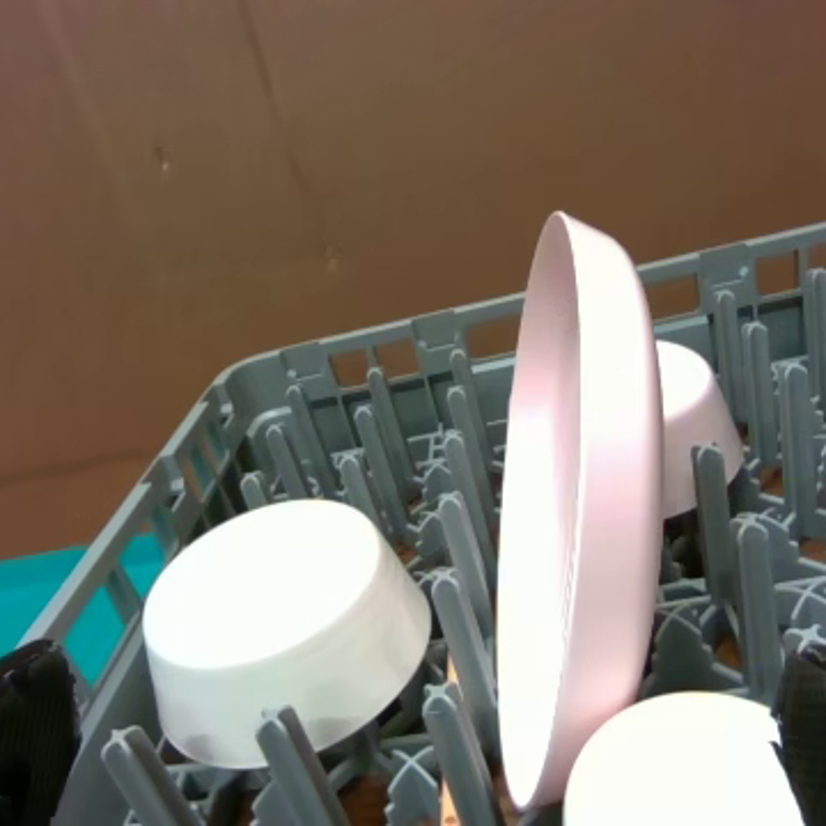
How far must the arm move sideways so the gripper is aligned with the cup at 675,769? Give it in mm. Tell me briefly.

Taken left-right from the claw, the cup at 675,769 is located 49 mm right.

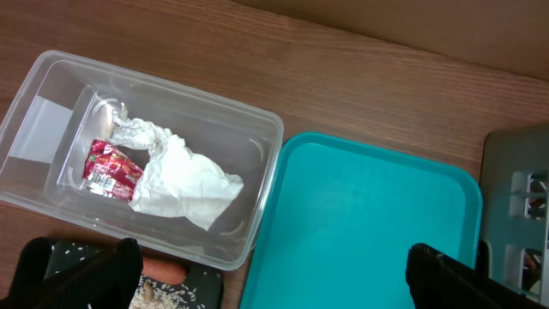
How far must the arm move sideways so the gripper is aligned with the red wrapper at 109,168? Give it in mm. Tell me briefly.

Taken left-right from the claw, the red wrapper at 109,168 is located 227 mm left.

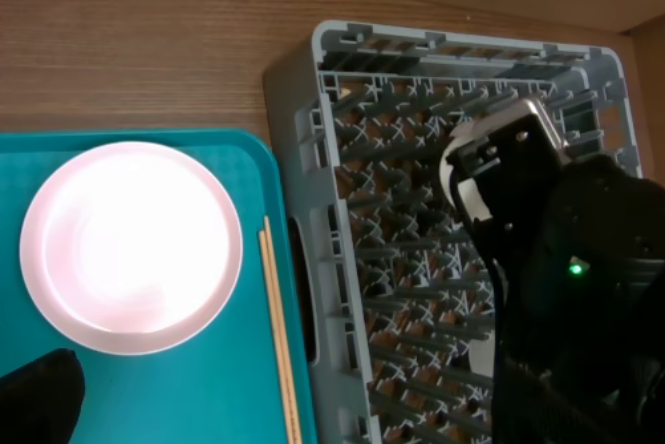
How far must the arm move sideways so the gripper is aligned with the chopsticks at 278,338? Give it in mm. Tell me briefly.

Taken left-right from the claw, the chopsticks at 278,338 is located 11 mm left.

